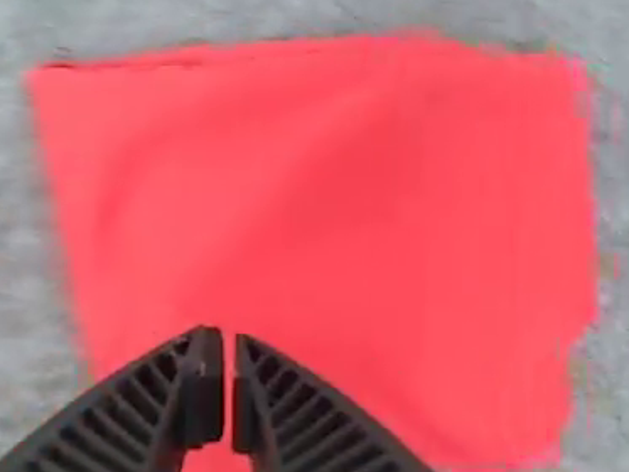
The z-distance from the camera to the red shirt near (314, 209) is 24.2 centimetres.
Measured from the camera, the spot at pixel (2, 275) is 24.8 centimetres away.
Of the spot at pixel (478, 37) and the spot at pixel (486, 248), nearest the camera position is the spot at pixel (486, 248).
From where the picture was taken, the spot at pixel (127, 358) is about 23.4 centimetres away.
